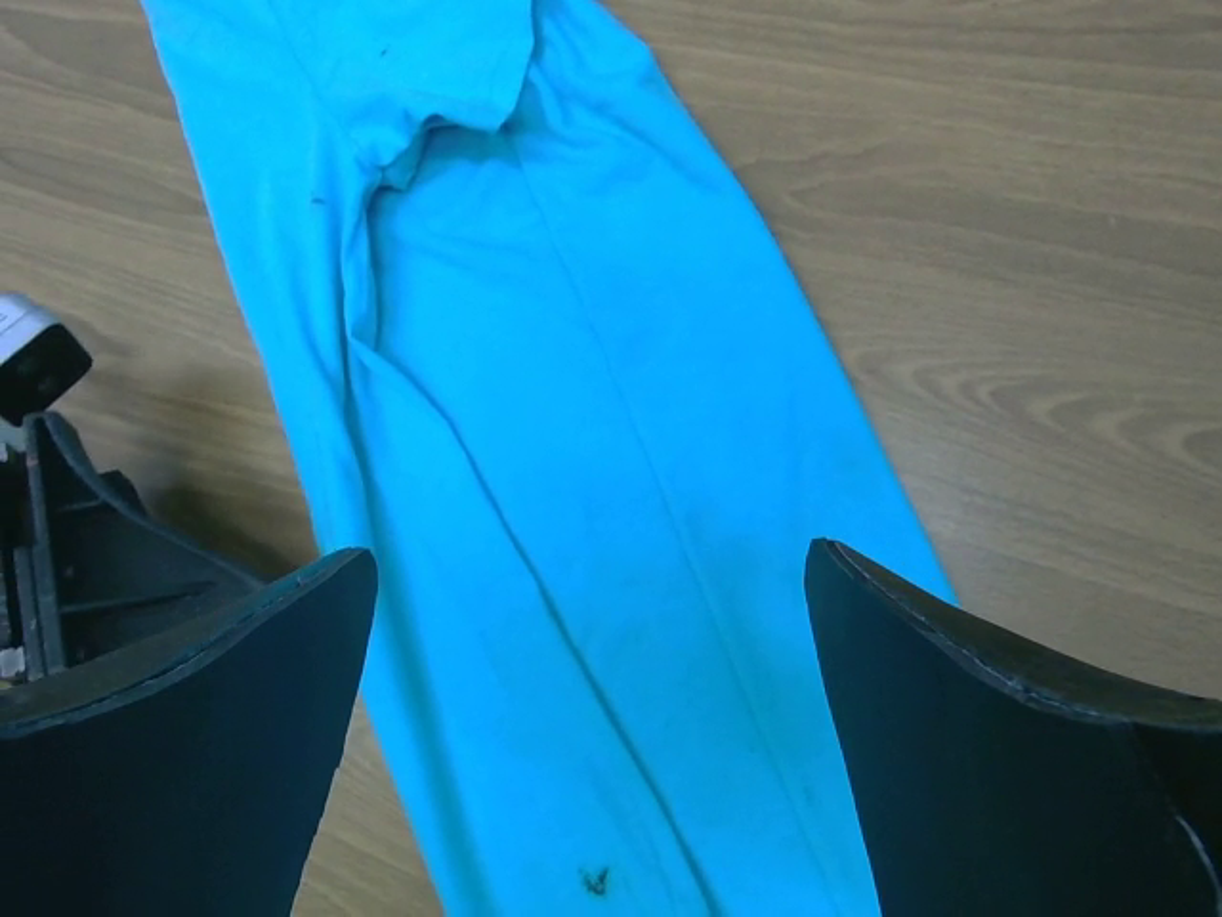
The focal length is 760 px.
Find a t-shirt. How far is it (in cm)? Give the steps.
Pixel: (562, 390)
Endpoints: (313, 519), (832, 353)
Size in the image = √((832 − 313)² + (519 − 353)²) = 545 px
Physical size ≈ 23.4 cm
Depth = focal length × physical size / size in the image = 760 × 23.4 / 545 = 32.6 cm
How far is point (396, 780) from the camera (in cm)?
31.8
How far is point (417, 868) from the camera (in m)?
0.316
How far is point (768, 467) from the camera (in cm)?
29.9
